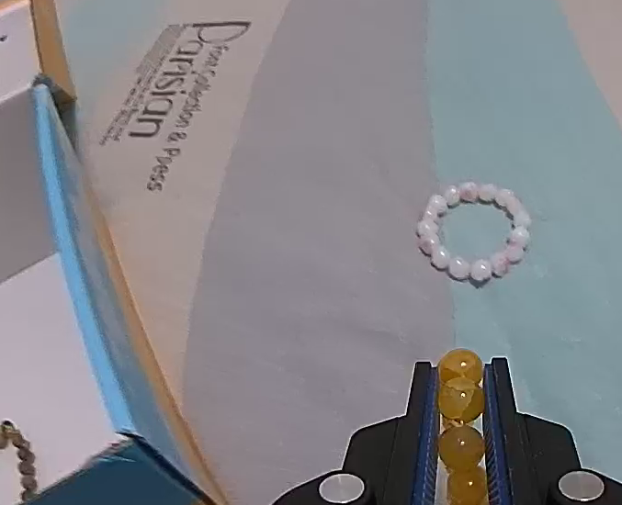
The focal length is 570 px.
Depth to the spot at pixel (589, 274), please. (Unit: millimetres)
298 mm
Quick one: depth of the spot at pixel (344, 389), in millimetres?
279 mm
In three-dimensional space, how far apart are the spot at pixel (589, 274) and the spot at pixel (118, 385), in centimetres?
26 cm
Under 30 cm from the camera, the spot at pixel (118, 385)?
yes
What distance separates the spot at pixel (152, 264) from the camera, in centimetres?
35 cm
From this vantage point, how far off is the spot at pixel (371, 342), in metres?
0.29 m
